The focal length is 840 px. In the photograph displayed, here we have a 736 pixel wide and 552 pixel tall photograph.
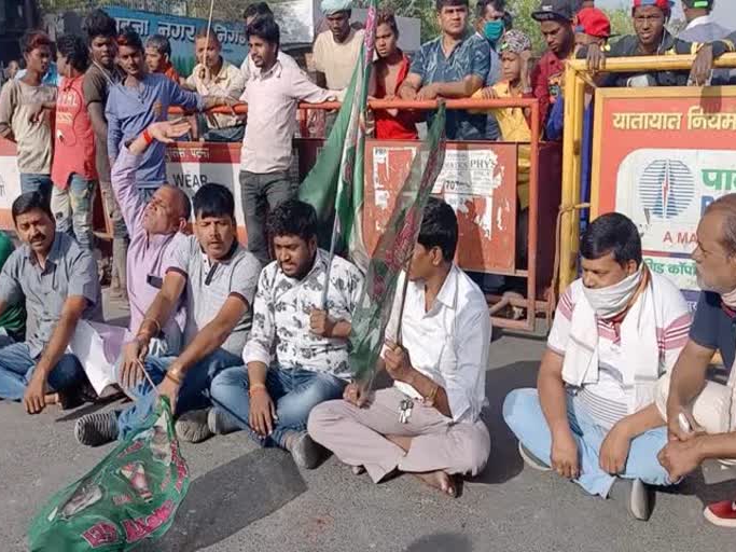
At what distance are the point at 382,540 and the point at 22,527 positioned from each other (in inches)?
54.8

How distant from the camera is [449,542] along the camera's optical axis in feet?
9.97

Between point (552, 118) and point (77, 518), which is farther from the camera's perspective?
point (552, 118)

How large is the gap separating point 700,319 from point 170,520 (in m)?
1.99

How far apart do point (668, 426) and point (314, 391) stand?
1.52 metres

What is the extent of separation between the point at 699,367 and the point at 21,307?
11.9 feet

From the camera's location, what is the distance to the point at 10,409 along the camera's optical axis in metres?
4.53

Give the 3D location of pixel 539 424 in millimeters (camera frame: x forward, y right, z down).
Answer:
(3377, 692, 598)

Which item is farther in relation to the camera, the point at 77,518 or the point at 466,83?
the point at 466,83

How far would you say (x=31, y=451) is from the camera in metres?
3.98

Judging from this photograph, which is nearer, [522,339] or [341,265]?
[341,265]

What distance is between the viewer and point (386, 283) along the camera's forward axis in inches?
113

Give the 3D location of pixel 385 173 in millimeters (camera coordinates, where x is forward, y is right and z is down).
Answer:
(5503, 113, -674)

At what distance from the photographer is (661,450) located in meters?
3.01

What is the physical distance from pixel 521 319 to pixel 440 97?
5.18 feet

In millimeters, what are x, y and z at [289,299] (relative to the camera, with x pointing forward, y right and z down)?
(3897, -364, 107)

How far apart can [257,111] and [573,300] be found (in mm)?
3137

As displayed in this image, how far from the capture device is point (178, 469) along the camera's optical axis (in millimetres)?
3062

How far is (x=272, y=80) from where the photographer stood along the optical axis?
573 centimetres

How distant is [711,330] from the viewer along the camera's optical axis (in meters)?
2.91

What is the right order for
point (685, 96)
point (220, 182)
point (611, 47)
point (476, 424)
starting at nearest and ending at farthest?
point (476, 424) < point (685, 96) < point (611, 47) < point (220, 182)

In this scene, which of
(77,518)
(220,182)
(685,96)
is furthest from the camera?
(220,182)

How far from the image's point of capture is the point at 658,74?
181 inches
